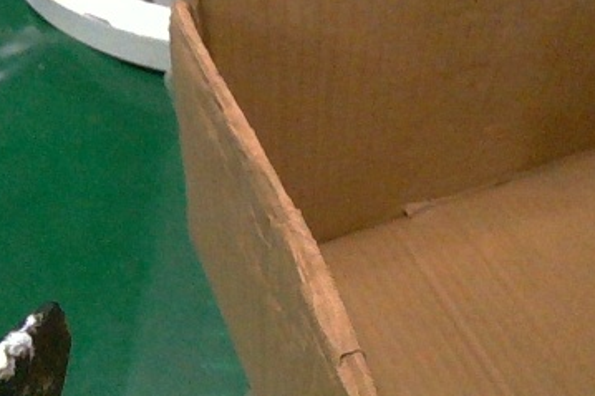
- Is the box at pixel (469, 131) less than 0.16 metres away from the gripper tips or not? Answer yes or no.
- No
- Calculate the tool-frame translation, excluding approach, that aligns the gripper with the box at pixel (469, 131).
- Right: 0.101 metres, then down: 0.114 metres
